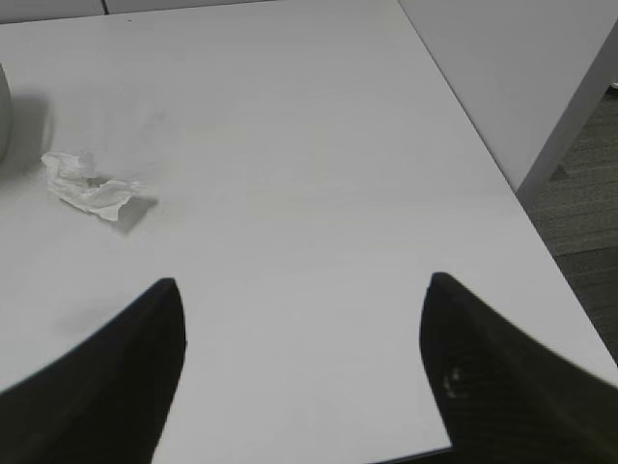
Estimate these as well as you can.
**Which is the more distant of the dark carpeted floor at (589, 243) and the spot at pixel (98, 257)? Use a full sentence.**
Between the dark carpeted floor at (589, 243) and the spot at pixel (98, 257), the greater distance from the camera belongs to the dark carpeted floor at (589, 243).

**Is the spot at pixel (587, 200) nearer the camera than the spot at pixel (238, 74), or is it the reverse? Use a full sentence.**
Looking at the spot at pixel (587, 200) and the spot at pixel (238, 74), what sits nearer the lens is the spot at pixel (238, 74).

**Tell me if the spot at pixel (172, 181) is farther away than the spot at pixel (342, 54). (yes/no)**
No.

